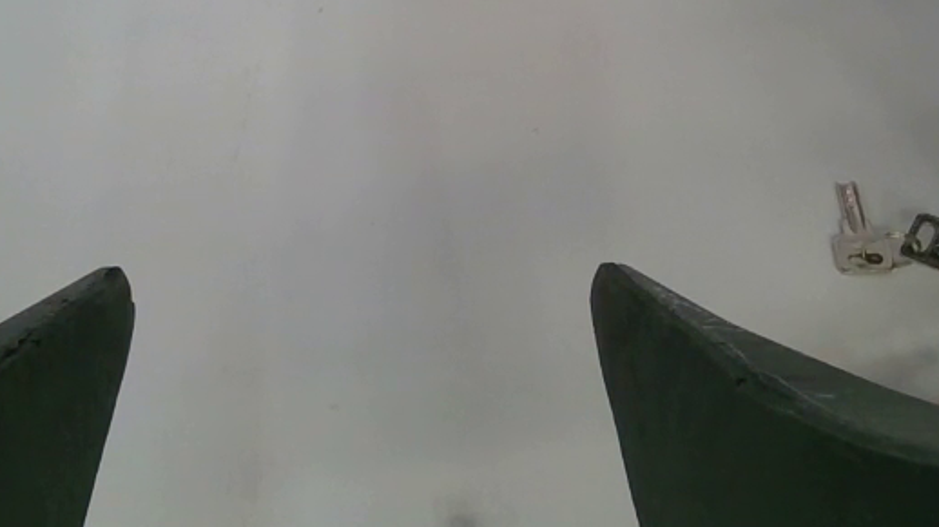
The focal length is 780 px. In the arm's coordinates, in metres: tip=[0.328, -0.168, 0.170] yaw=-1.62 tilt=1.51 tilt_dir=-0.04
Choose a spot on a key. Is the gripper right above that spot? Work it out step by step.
Key: at (867, 252)
Going straight down, the gripper lands at: (468, 497)
Error right in the image ≈ 0.156 m
Error up in the image ≈ 0.076 m
Image right, in the arm's axes = (cos(yaw), sin(yaw)) = (cos(-1.62), sin(-1.62)) = (-0.049, -0.999)
Image up, in the arm's axes = (-sin(yaw), cos(yaw)) = (0.999, -0.049)
Move = error right * image right + error up * image up = 0.156 * (-0.049, -0.999) + 0.076 * (0.999, -0.049) = (0.068, -0.160) m
New position = tip + move = (0.328, -0.168) + (0.068, -0.160) = (0.396, -0.328) m
Length of the move = sqrt(0.068^2 + (-0.160)^2) = 0.174 m
Lined up (within 0.02 m)? 0.174 >= 0.02, so no
